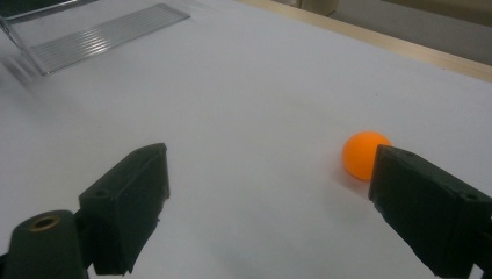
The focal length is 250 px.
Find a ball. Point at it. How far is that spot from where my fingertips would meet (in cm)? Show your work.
Where the fingertips would meet: pixel (265, 154), depth ≈ 11.2 cm
Ball: pixel (364, 155), depth ≈ 20.1 cm
Ahead = object depth - fingertip depth = 20.1 - 11.2 = 8.9 cm
Right of the fingertips ≈ 8.6 cm
Down from the fingertips ≈ 0.6 cm
Distance = sqrt(ahead^2 + right^2 + down^2) = sqrt(8.9^2 + 8.6^2 + 0.6^2) = 12.4 cm
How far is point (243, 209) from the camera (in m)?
0.204
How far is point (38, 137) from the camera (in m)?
0.256
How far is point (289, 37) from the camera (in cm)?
40.1
